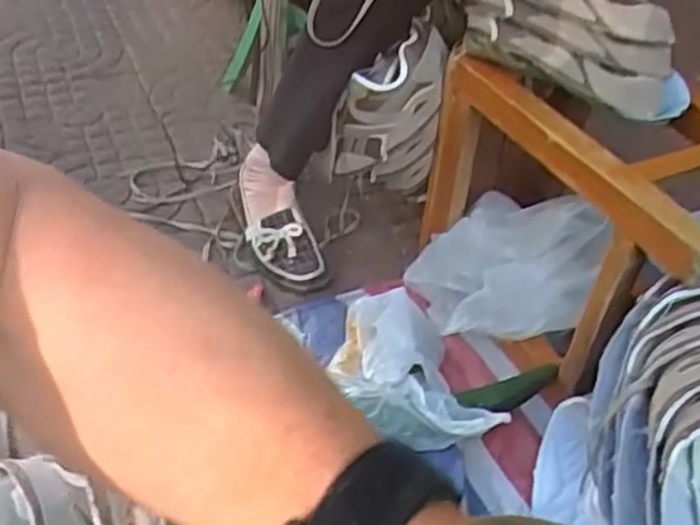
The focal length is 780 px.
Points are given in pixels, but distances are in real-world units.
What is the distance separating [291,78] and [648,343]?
0.528 meters

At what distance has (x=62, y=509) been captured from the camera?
596 mm

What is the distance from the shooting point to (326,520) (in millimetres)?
200

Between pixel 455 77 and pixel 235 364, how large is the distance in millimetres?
703

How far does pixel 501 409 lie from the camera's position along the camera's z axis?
2.741 ft

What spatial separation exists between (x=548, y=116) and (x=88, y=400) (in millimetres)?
613

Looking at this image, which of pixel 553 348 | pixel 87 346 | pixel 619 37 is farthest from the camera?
pixel 553 348

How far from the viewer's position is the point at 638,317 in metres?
0.703

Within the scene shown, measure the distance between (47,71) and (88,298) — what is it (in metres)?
1.297

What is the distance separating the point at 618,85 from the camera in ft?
2.482

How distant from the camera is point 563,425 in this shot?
77.6cm

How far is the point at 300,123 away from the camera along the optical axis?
969 millimetres

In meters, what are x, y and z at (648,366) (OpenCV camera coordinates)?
(0.243, 0.084, 0.629)

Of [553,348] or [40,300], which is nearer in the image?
[40,300]

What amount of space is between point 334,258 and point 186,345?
0.898 m

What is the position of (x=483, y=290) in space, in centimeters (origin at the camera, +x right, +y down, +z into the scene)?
(16.3, 3.4, 94.5)

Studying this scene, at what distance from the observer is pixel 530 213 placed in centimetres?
88.8

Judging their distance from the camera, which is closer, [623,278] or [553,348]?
[623,278]

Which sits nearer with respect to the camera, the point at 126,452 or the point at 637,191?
the point at 126,452

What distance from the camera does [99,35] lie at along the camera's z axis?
1566 millimetres

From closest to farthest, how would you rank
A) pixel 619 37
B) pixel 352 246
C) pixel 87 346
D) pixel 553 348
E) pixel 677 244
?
1. pixel 87 346
2. pixel 677 244
3. pixel 619 37
4. pixel 553 348
5. pixel 352 246

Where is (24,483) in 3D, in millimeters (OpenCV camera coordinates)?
(-251, 171, 609)

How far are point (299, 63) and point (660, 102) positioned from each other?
416 mm
